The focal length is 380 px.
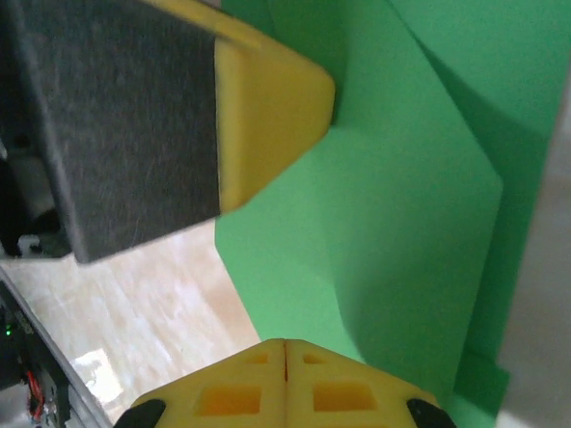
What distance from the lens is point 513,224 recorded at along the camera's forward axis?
0.079 m

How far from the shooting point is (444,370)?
0.095 meters

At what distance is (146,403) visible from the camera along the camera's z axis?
6.3 centimetres

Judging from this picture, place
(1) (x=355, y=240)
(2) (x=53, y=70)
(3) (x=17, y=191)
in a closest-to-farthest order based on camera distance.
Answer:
(2) (x=53, y=70), (3) (x=17, y=191), (1) (x=355, y=240)

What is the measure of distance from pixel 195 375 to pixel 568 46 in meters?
0.092

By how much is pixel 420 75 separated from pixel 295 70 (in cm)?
2.9

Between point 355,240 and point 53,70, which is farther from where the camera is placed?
point 355,240

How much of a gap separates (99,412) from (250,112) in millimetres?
310

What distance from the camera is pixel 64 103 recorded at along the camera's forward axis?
2.53 inches

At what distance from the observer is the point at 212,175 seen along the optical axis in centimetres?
7.7

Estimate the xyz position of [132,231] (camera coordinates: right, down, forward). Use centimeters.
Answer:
(-3.3, 0.4, 8.0)

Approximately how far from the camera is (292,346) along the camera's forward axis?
0.278ft

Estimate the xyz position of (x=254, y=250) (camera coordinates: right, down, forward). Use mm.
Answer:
(-11, 13, 134)

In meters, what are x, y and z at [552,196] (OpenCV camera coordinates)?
(0.052, -0.003, 0.074)

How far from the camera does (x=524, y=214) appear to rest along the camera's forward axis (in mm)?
77

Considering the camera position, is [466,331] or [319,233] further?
[319,233]

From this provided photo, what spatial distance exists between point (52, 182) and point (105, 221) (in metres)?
0.012

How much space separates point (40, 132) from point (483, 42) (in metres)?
0.086

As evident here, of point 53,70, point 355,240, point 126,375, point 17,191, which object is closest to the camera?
point 53,70

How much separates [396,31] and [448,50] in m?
0.013

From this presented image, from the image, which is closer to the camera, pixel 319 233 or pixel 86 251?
pixel 86 251

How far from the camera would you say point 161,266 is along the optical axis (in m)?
0.181

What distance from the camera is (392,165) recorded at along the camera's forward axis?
0.094 meters
